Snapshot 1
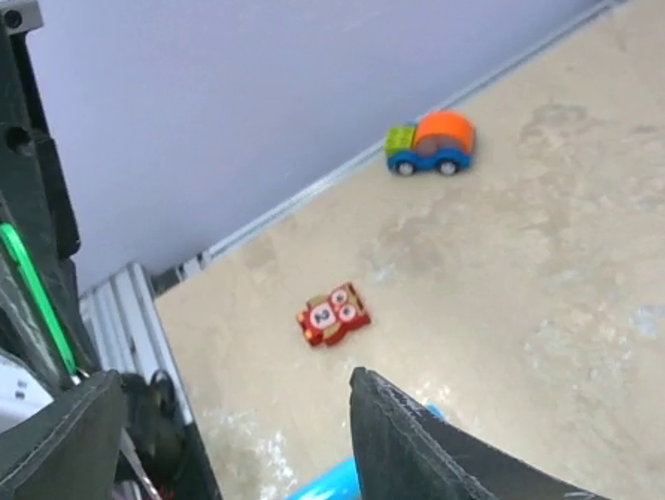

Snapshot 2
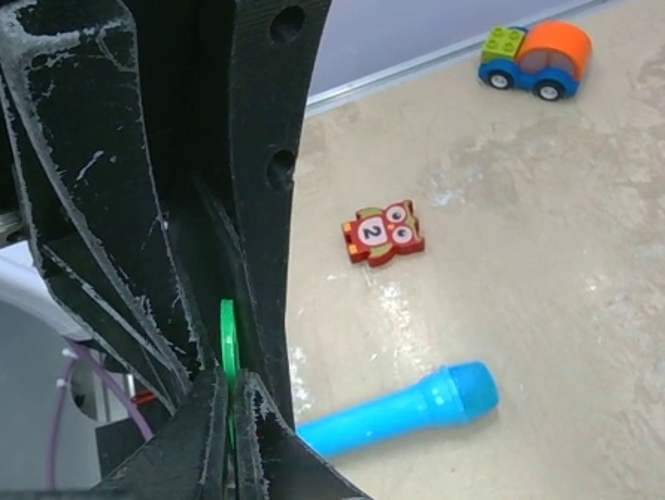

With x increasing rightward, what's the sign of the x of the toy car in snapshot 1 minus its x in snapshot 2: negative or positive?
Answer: Negative.
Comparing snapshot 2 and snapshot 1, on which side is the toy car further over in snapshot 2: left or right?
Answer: Right.
